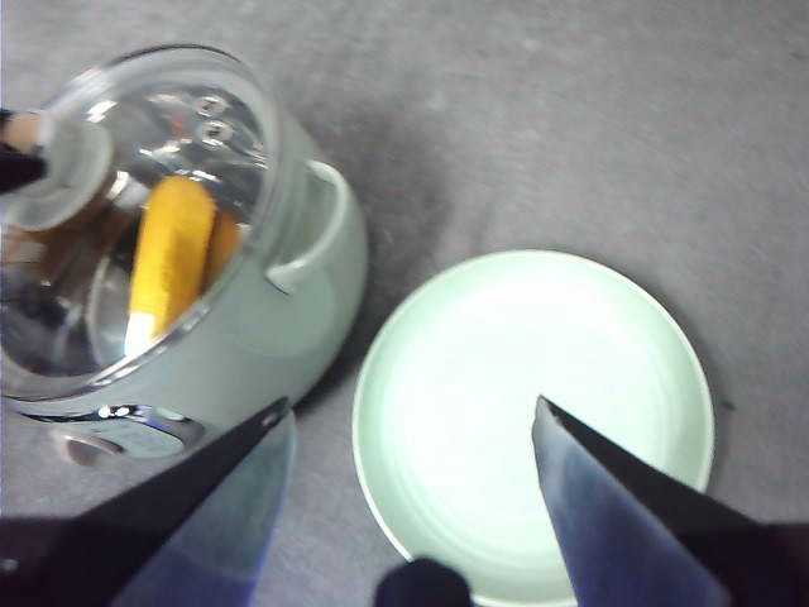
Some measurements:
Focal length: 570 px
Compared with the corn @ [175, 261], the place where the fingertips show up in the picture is lower.
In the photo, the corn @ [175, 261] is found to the left of the gripper.
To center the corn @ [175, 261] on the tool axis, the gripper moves 6.3 in left and 1.6 in down.
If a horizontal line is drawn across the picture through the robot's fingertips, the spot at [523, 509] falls below it.
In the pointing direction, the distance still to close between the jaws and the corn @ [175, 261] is 9.8 in.
